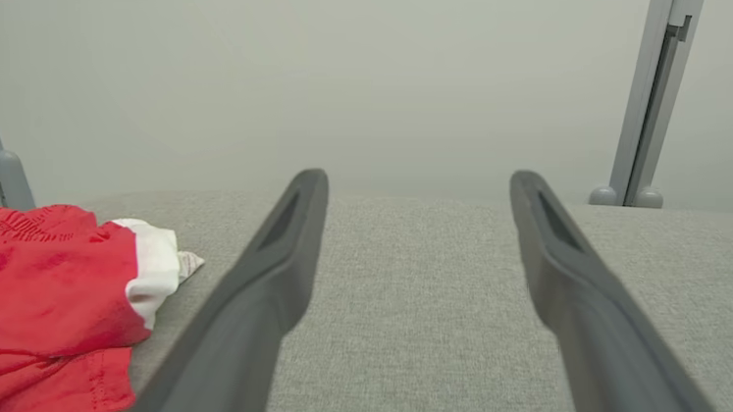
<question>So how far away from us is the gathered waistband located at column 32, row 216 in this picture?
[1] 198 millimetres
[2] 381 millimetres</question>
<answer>[2]</answer>
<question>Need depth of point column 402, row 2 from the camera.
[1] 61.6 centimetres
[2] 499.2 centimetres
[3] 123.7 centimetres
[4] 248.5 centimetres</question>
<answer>[1]</answer>
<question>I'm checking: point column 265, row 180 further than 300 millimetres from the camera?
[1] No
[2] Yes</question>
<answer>[2]</answer>
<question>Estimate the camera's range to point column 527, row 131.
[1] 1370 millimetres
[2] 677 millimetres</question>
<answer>[2]</answer>
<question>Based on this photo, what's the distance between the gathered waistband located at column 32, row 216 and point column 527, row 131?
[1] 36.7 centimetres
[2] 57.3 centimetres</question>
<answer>[2]</answer>
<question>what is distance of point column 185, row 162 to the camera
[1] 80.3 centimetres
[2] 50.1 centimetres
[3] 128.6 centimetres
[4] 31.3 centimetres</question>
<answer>[1]</answer>
